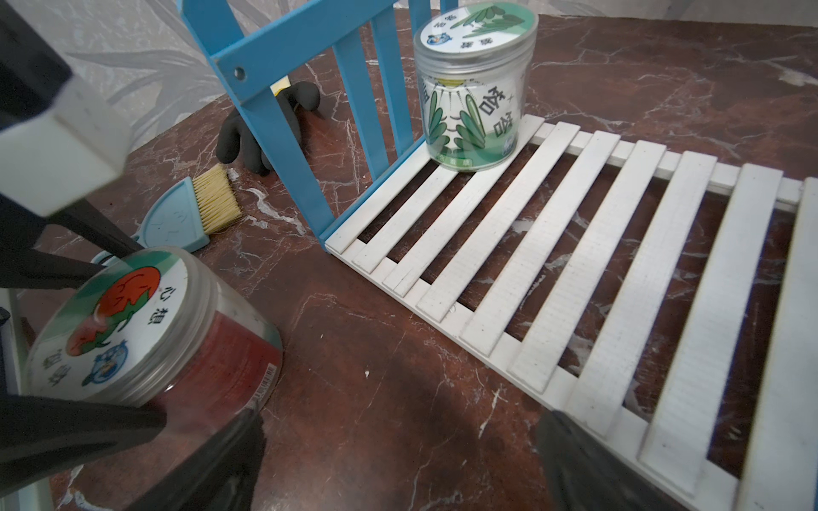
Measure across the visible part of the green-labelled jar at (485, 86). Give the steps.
Real span ≈ 7.7 cm
Endpoints: (418, 86), (524, 86)
Span in pixels = 524 − 418 = 106 px
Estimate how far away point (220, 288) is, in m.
0.16
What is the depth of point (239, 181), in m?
0.34
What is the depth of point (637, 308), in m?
0.16
